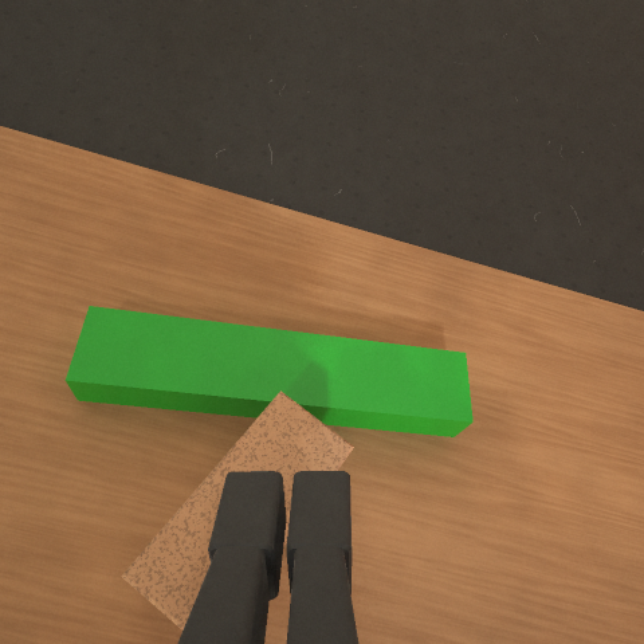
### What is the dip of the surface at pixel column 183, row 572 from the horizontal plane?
0°

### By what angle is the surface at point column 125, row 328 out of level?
0°

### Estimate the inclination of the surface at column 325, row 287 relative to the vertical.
90°

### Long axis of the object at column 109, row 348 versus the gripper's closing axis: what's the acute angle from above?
2°

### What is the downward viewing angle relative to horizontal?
59°

